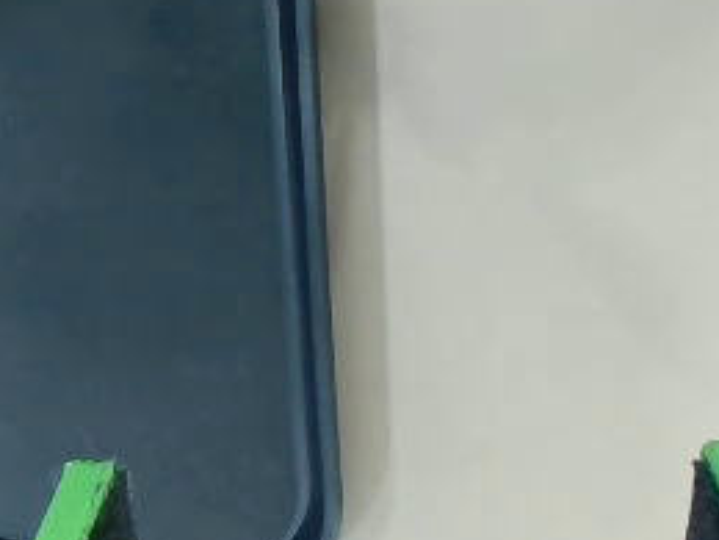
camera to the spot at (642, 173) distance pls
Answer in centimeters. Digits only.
25.8

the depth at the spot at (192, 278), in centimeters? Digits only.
30.2

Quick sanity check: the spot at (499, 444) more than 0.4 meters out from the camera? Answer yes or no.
no

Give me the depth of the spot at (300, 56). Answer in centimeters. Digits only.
26.8

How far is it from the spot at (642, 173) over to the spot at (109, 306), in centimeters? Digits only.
16.9

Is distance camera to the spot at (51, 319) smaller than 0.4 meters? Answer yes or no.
yes

